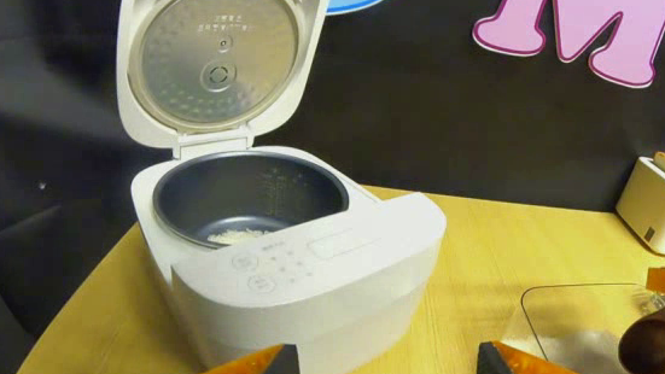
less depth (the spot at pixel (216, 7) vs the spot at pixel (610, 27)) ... spot at pixel (216, 7)
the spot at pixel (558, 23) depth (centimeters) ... 44.7
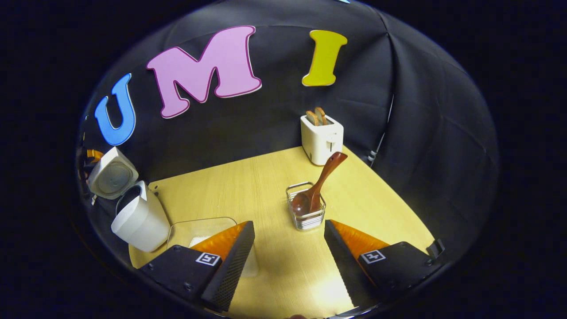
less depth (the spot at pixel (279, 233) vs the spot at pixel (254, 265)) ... spot at pixel (254, 265)
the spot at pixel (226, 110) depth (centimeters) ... 43.2
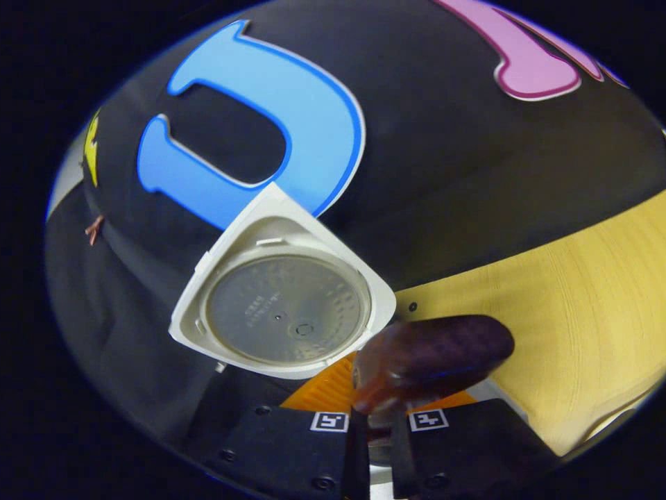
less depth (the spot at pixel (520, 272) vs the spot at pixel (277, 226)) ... spot at pixel (277, 226)
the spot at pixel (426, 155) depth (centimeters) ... 18.5
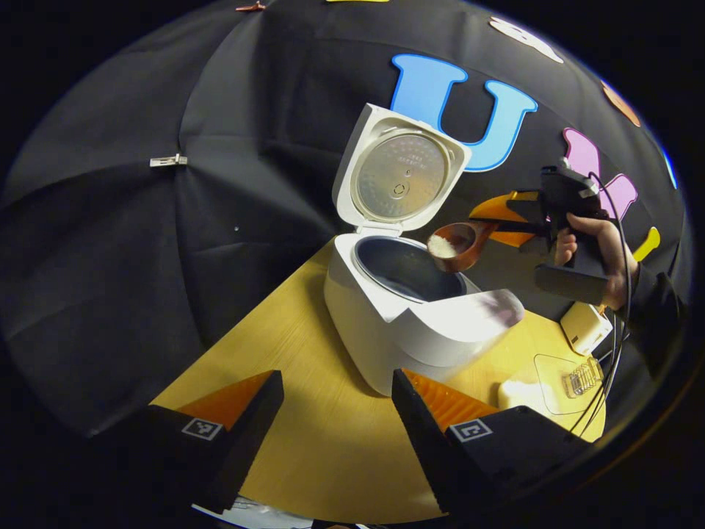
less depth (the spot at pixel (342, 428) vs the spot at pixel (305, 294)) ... spot at pixel (342, 428)
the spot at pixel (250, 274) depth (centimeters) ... 70.8
